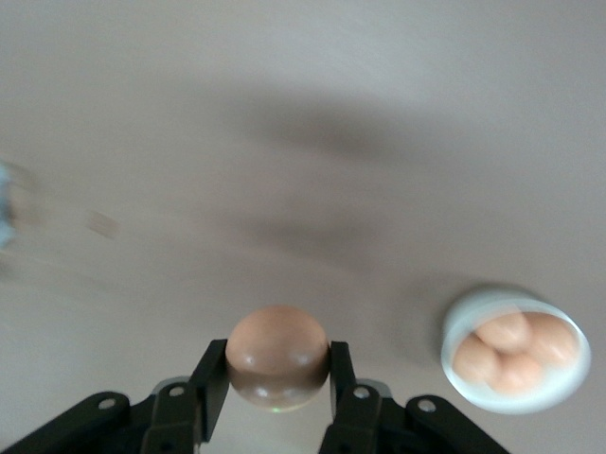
Tell me the width of the small oval orange-brown egg at 476,364 in the real world.
Answer:
4.3cm
